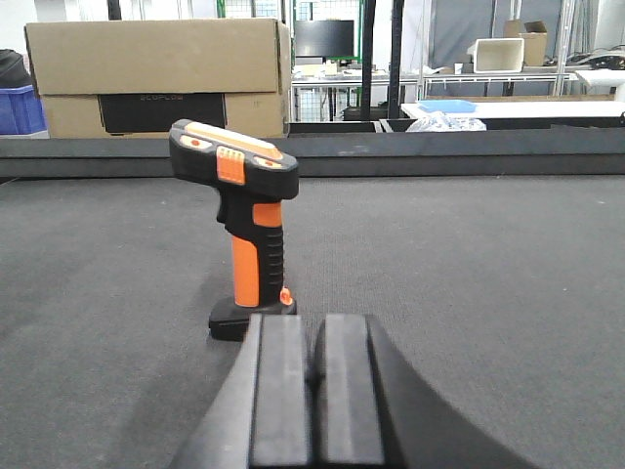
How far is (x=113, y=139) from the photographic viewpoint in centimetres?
95.5

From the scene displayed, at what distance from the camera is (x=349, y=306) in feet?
1.56

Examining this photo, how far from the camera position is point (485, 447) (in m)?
0.07

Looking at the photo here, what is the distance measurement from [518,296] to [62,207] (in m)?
0.70

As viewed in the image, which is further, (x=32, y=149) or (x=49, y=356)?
(x=32, y=149)

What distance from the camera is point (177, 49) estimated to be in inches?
36.34

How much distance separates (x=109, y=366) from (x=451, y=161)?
2.397ft

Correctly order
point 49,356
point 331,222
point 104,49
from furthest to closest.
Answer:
point 104,49 > point 331,222 > point 49,356

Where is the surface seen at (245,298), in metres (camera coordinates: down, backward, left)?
(0.069, -0.419, 0.061)

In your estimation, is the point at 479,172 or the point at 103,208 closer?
the point at 103,208

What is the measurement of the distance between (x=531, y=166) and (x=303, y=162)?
43.5cm

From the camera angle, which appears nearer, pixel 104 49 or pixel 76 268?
pixel 76 268

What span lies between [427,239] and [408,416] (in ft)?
1.88

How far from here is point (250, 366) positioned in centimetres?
9.5

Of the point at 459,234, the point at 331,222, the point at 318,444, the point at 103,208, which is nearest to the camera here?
the point at 318,444

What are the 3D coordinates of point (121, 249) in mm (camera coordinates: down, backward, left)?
(40, -628, 252)

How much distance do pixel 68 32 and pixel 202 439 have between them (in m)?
1.02

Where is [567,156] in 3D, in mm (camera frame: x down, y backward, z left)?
(-116, -917, -471)

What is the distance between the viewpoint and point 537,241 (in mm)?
624

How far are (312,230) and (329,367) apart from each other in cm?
58.9

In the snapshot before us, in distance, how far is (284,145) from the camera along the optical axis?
0.94 metres

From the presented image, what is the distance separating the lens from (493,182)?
2.903 feet

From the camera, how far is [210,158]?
36.2cm
